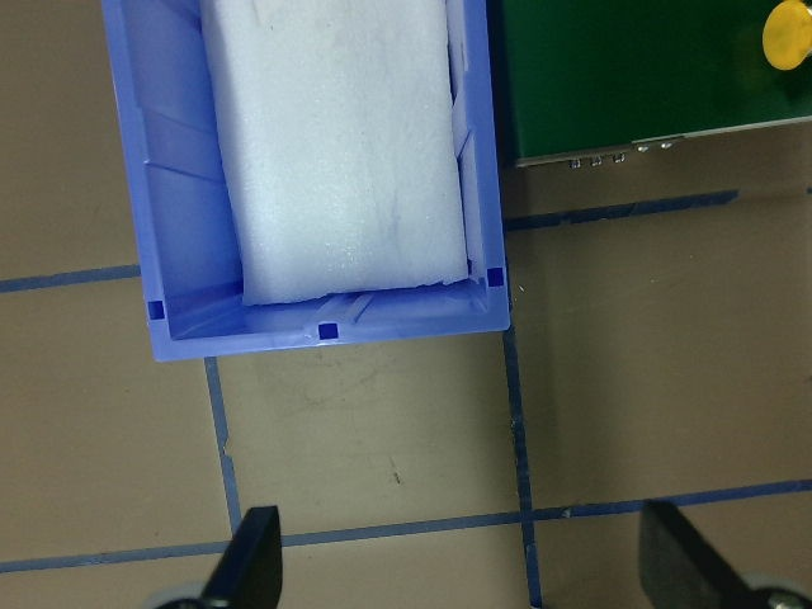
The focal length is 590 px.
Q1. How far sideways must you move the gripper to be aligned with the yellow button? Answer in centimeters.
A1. Right by 21.6 centimeters

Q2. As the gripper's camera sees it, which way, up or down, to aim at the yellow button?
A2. Up

